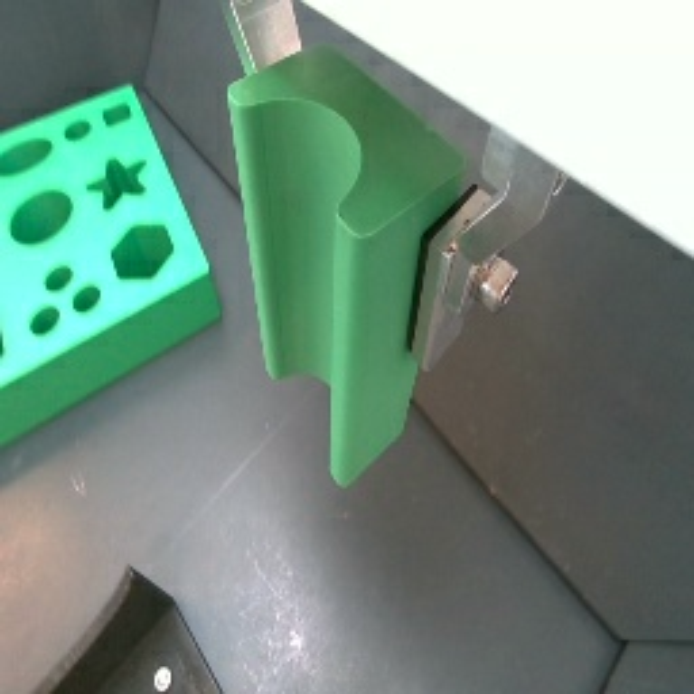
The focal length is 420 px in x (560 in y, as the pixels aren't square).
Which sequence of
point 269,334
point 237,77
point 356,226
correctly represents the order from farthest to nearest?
point 237,77, point 269,334, point 356,226

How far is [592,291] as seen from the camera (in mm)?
274

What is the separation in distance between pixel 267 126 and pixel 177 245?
10.27 inches

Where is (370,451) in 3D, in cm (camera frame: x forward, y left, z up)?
(16.5, -1.2, -3.1)

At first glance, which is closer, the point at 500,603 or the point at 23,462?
the point at 500,603

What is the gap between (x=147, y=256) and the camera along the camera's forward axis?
15.41 inches

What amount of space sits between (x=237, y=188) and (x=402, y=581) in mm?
330

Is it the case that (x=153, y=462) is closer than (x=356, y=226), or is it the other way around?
(x=356, y=226)

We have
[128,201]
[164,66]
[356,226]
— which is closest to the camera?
[356,226]

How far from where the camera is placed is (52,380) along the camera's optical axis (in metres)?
0.325

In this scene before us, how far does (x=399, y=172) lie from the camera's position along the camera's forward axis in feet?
0.359

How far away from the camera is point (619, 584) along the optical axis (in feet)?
0.897

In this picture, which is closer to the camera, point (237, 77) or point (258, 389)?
point (258, 389)

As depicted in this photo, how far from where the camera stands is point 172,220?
1.214 feet

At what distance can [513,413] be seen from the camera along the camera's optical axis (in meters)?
0.305

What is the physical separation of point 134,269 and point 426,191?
0.350m

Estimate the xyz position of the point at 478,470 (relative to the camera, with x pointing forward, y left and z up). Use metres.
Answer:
(0.321, -0.106, -0.071)

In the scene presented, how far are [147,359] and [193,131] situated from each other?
226mm

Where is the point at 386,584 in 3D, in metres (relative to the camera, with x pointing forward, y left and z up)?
(0.296, -0.033, -0.125)

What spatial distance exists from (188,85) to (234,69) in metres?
0.077

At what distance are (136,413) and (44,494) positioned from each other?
0.077 meters

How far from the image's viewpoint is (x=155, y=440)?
33.9 centimetres

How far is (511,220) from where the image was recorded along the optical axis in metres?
0.101
